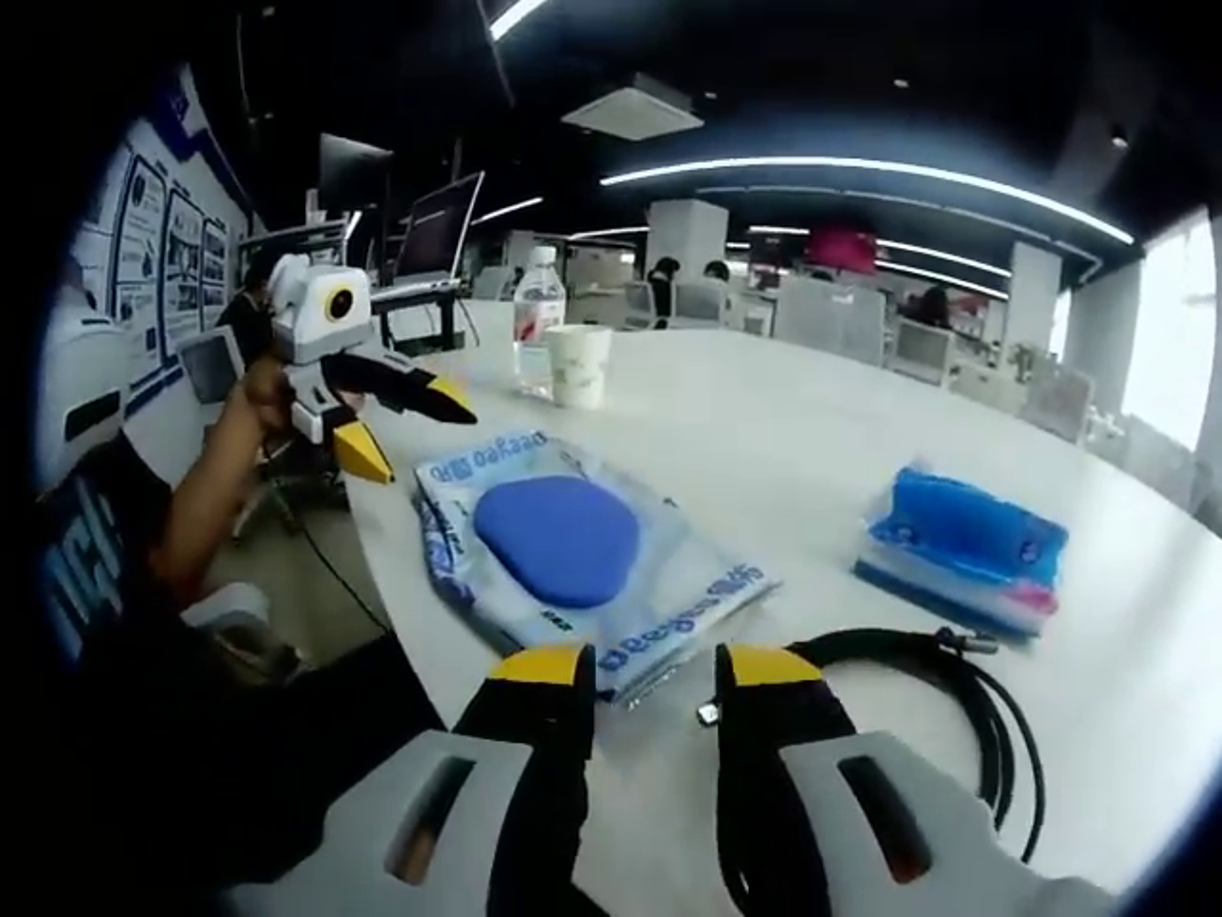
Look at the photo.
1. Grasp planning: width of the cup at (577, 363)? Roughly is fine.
6 cm.
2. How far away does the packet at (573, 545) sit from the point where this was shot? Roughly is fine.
20 cm.
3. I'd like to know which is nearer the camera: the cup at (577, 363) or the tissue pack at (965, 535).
The tissue pack.
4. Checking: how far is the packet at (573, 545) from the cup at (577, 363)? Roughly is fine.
25 cm.
